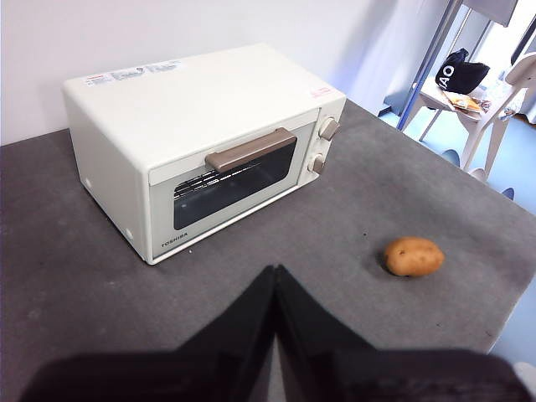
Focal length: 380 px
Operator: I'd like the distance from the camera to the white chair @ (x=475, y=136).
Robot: 1.81 metres.
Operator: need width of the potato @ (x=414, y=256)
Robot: 0.06 metres.
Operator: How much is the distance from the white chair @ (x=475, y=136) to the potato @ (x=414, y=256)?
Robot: 1.47 metres.
